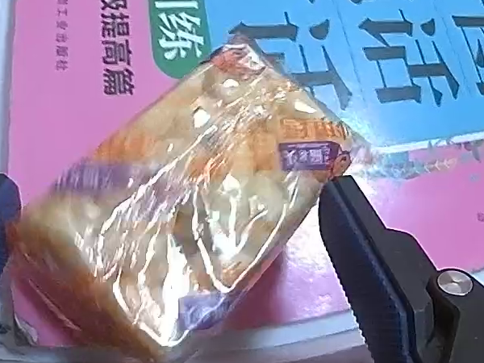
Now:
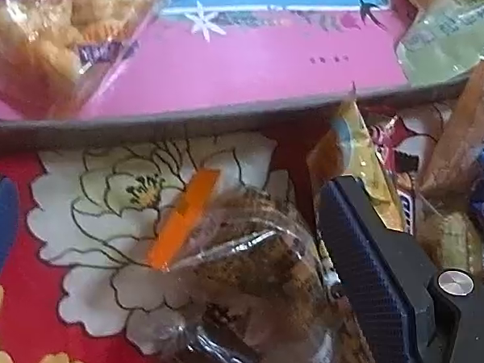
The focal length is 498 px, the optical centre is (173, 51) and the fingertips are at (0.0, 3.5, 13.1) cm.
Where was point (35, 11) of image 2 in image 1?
[115, 226]
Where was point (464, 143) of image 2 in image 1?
out of view
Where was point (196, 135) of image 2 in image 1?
out of view
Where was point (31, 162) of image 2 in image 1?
out of view
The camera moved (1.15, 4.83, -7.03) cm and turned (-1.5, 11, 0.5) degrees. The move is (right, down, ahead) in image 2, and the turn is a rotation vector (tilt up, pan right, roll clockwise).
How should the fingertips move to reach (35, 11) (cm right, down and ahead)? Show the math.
Same point in image 1: (115, 226)
Lens distortion: small
Without the rotation = (115, 226) rotated by (1.5, -11, -0.5) degrees = (17, 219)
Parallax in y = 219 - 11 = 208 px
Pixels from centre = 219 - 51 = 168 px
Depth = (focal length * move down - pixels from centre * move ahead) / parallax = (498 * 4.83 - 168 * (-7.03)) / 208 = (2405.34 - (-1181.04)) / 208 = 3586.38 / 208 = 17.2 cm
Right of the camera = (x - centre x) * depth / focal length = (35 - 173) * 17.2 / 498 = -4.8 cm
Down from the camera = (y - centre y) * depth / focal length = (11 - 51) * 17.2 / 498 = -1.4 cm
From the fingertips = (right, down, depth) - fingertips = (-4.8, -1.4, 17.2) - (0.0, 3.5, 13.1) = (-4.8, -4.9, 4.1) cm
Between the fingers? no
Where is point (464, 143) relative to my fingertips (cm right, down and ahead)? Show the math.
Same point in image 1: out of view, so can't triangulate
Estimated depth ≈ 20.9 cm
Right of the camera ≈ 14.1 cm
Down from the camera ≈ 4.5 cm
From the fingertips = (right, down, depth) - fingertips = (14.1, 4.5, 20.9) - (0.0, 3.5, 13.1) = (14.1, 1.0, 7.8) cm
Between the fingers? no
